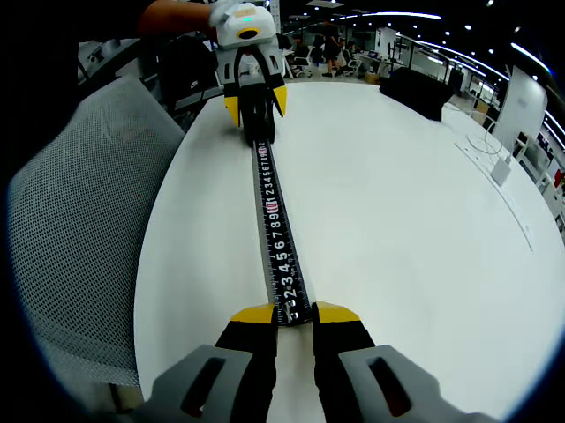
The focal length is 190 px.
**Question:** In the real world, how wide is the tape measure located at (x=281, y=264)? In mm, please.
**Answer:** about 26 mm

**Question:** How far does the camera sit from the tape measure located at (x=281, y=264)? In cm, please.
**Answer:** about 13.5 cm

